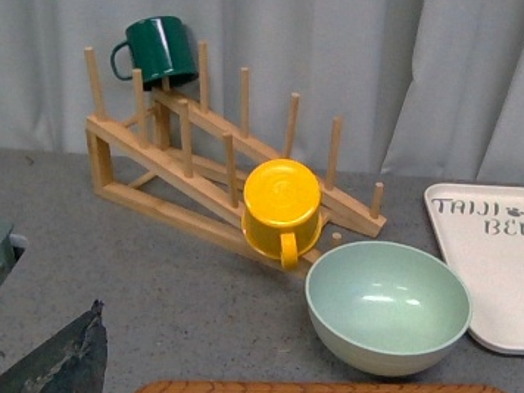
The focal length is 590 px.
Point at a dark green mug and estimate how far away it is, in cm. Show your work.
Location: (156, 40)
Endpoints: (141, 21), (158, 83)
Apparent span = √((158 - 141)² + (83 - 21)²) = 64 px
True span ≈ 7.1 cm
Distance from the camera = focal length × true span / apparent span = 590 × 7.1 / 64 = 65.5 cm
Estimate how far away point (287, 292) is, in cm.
56.4
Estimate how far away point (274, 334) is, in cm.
51.4
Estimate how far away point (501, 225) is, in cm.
68.6
